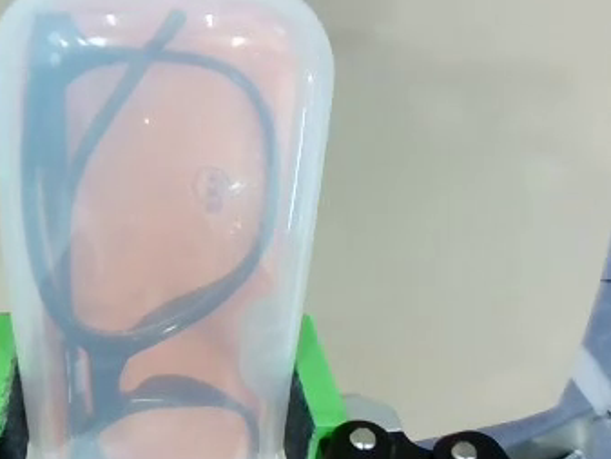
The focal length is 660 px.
What's the range from the camera to the spot at pixel (x=73, y=449) (centimetres)? Number only.
12.8
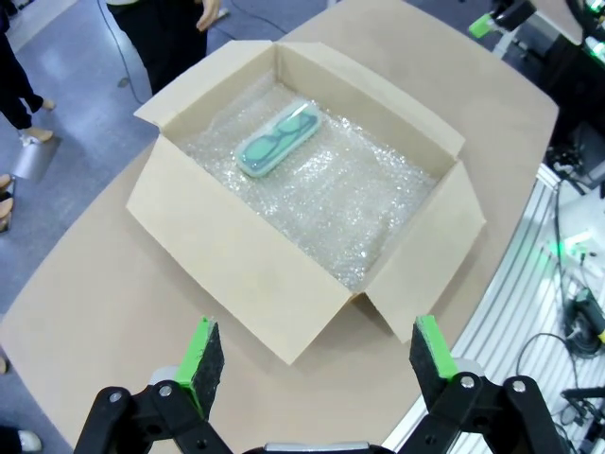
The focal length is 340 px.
What's the range from the camera to the spot at pixel (x=385, y=357) (centimetres)? Number only.
45.7
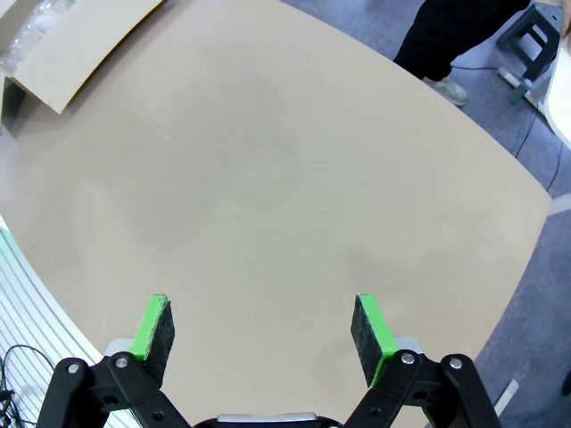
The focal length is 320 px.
What's the range from the camera to the spot at pixel (x=232, y=268) (centimetres)? Number only.
38.6
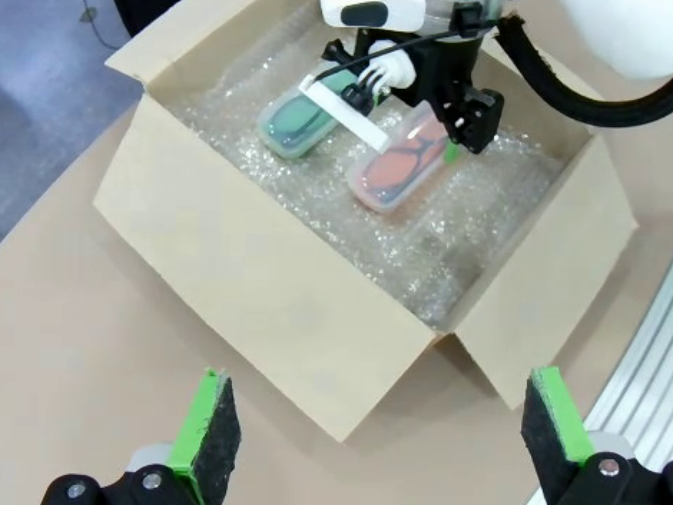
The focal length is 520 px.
What's the range from the camera to the spot at pixel (x=225, y=283) (centimetres)? Number only.
44.2
